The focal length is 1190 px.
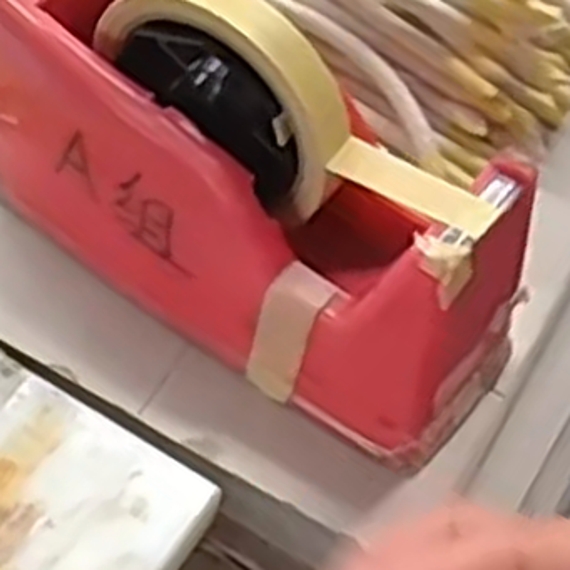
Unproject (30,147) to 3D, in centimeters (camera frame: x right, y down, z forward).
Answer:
(-9.2, -5.0, 42.4)

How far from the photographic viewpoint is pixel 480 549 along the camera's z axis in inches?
11.55

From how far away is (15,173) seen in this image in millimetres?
440

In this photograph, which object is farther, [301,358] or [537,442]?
[537,442]

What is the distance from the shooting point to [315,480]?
40.6 centimetres

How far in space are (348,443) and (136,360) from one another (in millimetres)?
80

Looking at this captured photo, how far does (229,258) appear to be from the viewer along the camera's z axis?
15.68 inches

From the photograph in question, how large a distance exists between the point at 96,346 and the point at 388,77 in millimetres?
170

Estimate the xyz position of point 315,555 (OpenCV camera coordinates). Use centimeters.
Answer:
(0.9, 9.0, 40.9)

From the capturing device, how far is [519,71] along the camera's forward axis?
0.501m

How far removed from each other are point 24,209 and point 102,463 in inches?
4.45

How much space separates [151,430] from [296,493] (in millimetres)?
53

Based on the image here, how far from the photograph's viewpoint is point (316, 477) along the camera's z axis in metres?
0.408

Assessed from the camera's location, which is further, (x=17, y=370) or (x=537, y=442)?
(x=537, y=442)

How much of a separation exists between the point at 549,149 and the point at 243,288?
170 mm

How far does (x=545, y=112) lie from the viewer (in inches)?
20.21

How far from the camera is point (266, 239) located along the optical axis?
39.0 cm

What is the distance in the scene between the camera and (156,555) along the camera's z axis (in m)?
0.380

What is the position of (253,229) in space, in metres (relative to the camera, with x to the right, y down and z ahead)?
(-0.011, -0.018, 0.389)

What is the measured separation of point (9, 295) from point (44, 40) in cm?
9.8
